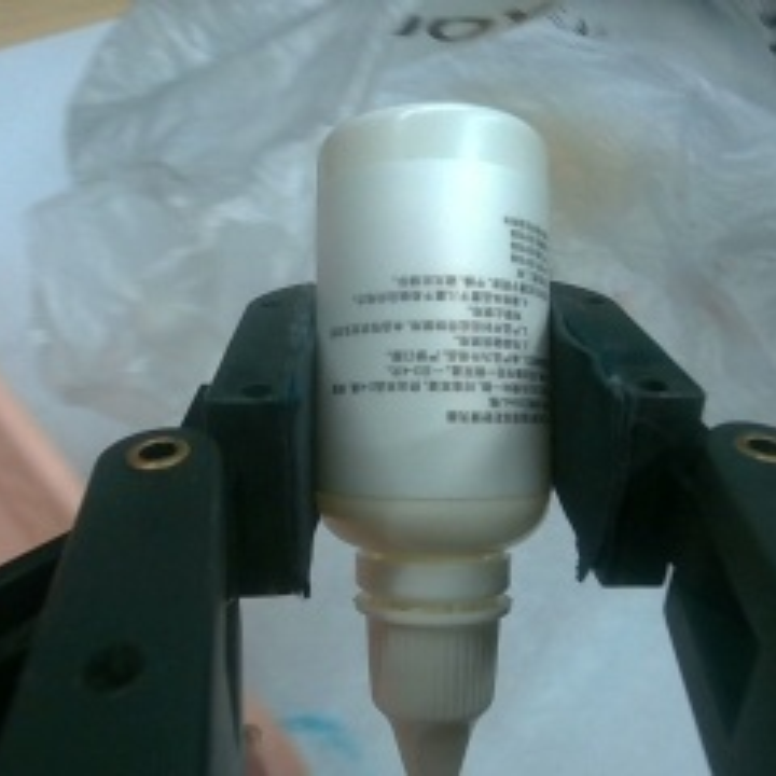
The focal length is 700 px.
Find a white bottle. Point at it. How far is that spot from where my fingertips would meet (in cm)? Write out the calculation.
Where the fingertips would meet: pixel (419, 358), depth ≈ 10.8 cm
White bottle: pixel (431, 179), depth ≈ 9.3 cm
Forward = object depth − fingertip depth = 9.3 − 10.8 = -1.5 cm
Right of the fingertips ≈ 0.1 cm
Down from the fingertips ≈ -2.3 cm
Distance = √(forward² + right² + down²) = √((-1.5)² + 0.1² + (-2.3)²) = 2.7 cm
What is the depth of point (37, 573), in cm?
7.1
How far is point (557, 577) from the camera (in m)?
0.24
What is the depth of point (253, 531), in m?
0.08
